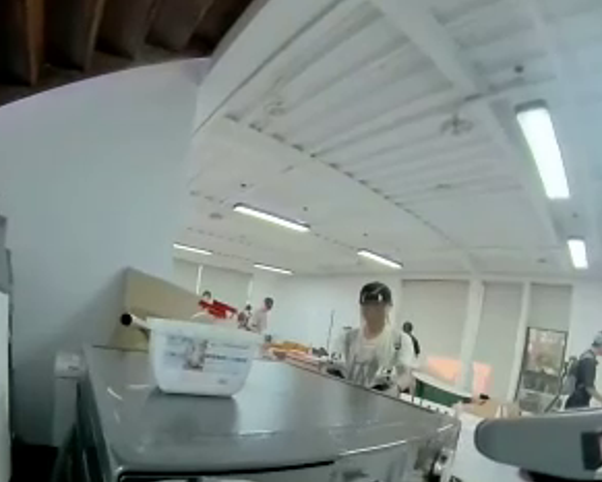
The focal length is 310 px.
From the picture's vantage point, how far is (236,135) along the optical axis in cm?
266.9

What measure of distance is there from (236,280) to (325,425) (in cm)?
501.4

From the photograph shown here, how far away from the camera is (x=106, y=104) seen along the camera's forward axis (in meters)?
1.407

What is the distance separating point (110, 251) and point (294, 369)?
1.141 m

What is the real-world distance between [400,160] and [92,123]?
2566 millimetres

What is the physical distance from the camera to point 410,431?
1.278ft

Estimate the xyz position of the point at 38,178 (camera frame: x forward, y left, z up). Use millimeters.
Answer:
(1128, 1140, 368)

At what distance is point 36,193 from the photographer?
111.6 cm

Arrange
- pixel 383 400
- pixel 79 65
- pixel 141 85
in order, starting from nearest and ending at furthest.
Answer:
pixel 383 400
pixel 79 65
pixel 141 85

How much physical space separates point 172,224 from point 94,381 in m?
1.450

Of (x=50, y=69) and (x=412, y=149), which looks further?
(x=412, y=149)

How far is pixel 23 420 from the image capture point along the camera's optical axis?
90.1 cm

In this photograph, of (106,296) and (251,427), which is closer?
(251,427)

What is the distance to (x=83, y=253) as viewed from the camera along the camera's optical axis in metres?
1.265

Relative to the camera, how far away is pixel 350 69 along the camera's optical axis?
2.056 metres

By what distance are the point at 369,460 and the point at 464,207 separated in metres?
3.994

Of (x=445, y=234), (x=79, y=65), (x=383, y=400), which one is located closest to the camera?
(x=383, y=400)

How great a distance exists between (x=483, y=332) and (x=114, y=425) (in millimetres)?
5938

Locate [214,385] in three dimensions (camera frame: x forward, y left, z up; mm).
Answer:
(378, 110, -194)

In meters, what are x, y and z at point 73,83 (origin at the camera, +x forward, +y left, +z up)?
(1.271, 1.020, 0.860)

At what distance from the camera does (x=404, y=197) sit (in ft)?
12.509

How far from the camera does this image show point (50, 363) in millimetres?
1061
